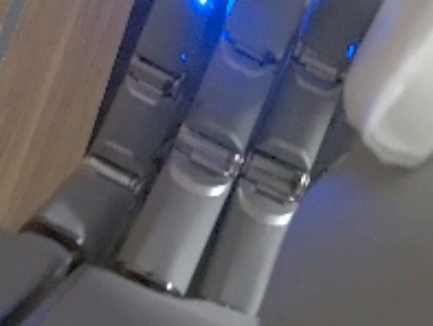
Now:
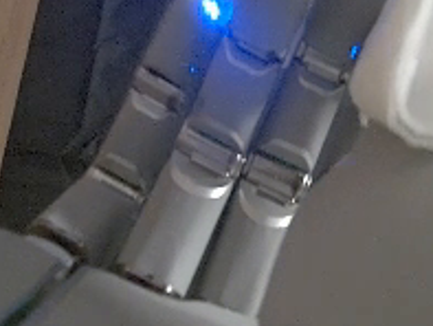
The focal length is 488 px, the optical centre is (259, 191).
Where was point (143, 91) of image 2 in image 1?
moved
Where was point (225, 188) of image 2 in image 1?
moved
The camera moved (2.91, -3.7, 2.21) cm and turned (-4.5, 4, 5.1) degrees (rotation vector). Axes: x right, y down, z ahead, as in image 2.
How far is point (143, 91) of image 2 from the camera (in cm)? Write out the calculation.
In image 1: it moved, so can't triangulate
Depth by eye ≈ 11.1 cm
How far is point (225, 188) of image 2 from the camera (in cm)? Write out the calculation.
In image 1: it moved, so can't triangulate
Depth by eye ≈ 10.7 cm
